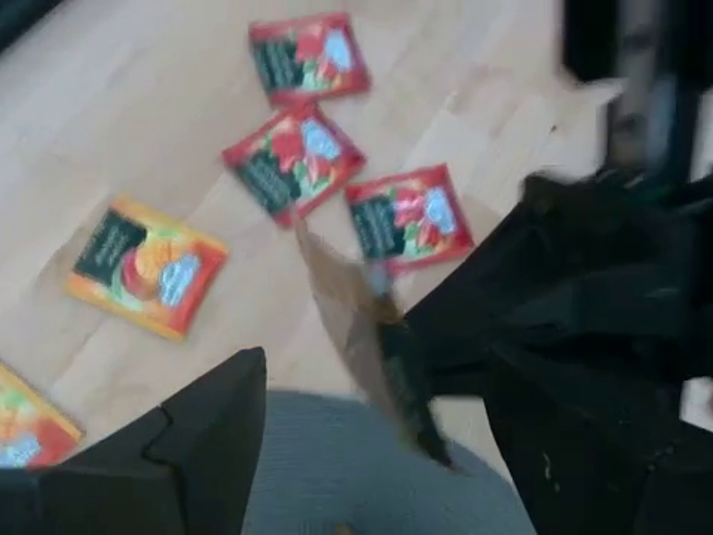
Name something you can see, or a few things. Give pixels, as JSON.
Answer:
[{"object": "packet", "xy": [358, 342]}]

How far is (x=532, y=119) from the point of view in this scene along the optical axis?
374mm

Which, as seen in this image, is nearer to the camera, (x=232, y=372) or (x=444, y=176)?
(x=232, y=372)

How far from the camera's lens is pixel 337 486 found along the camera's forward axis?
0.27m

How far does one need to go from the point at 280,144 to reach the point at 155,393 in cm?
17.3

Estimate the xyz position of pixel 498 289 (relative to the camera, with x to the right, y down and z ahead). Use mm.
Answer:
(39, 6, 137)

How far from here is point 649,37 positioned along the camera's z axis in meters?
0.12

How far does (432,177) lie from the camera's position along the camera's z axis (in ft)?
1.11

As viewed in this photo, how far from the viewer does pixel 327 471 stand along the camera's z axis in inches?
10.56

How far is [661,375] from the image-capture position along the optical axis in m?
0.13

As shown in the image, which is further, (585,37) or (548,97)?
(548,97)

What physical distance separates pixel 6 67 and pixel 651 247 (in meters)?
0.36

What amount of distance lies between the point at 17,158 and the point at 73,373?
13.7 centimetres

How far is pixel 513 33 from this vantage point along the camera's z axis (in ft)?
1.29

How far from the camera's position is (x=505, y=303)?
13.0 centimetres

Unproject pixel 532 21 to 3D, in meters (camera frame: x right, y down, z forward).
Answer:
(0.143, -0.201, 0.403)

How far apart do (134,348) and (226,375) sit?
0.21 meters

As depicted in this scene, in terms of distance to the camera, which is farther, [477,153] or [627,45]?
[477,153]
